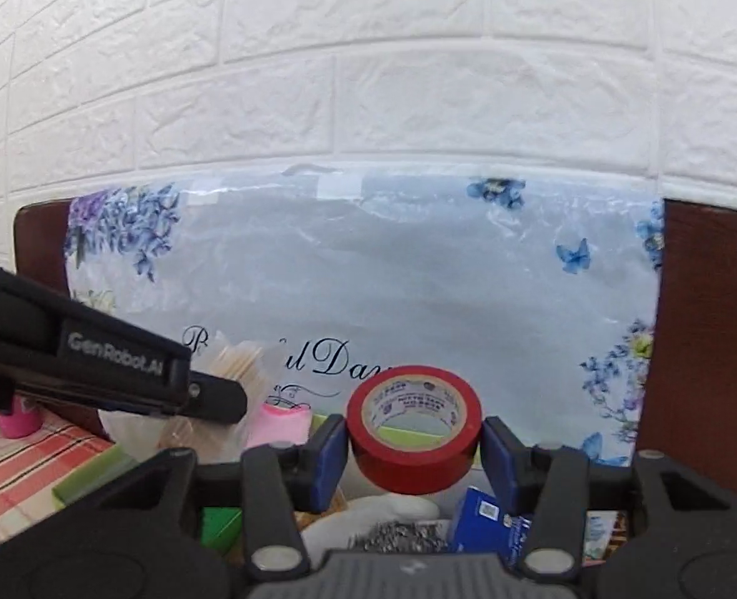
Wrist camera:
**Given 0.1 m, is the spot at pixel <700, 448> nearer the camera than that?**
no

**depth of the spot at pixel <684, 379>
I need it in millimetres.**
approx. 223 mm

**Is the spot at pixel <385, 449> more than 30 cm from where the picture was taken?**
no

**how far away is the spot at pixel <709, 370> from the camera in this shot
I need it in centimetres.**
approx. 21.6 cm

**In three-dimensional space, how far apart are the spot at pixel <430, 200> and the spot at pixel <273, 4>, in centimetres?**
approx. 19.3 cm

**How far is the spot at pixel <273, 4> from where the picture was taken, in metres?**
approx. 0.285 m

